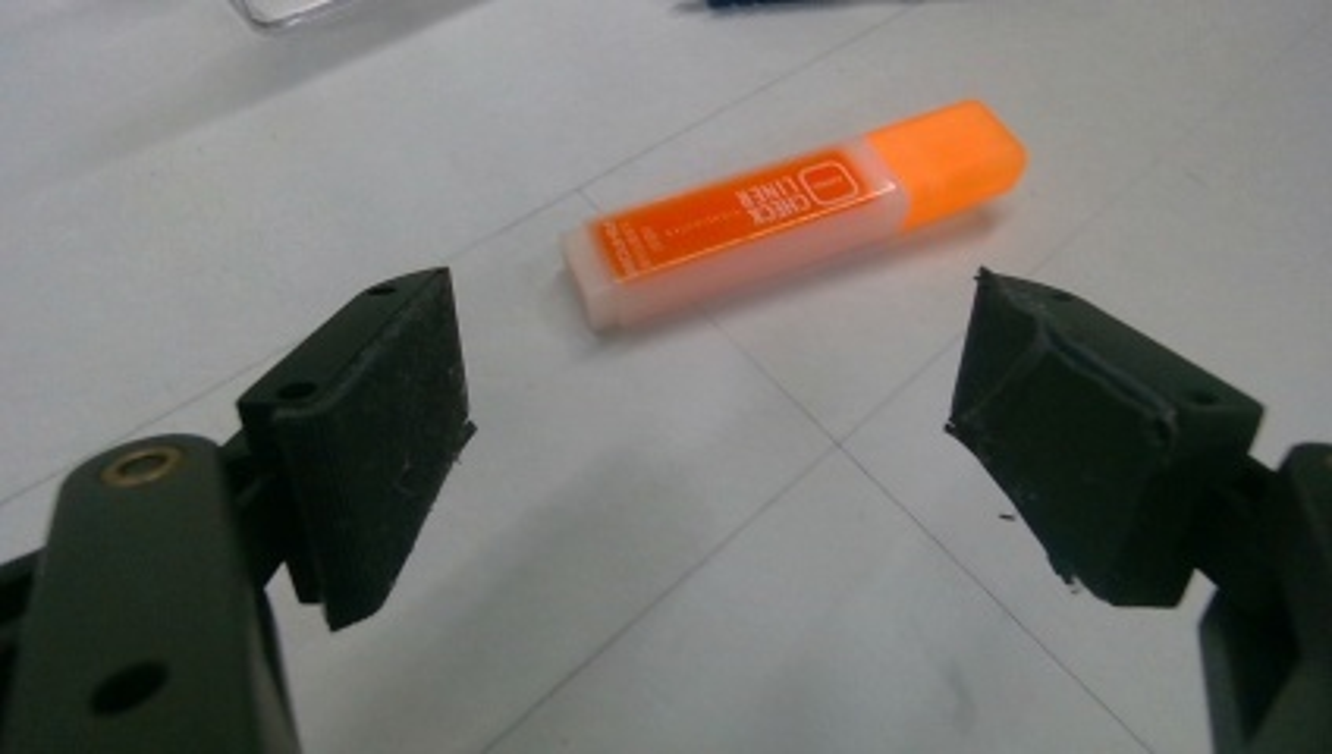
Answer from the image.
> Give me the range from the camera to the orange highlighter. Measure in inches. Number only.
5.9
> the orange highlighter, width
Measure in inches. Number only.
0.9
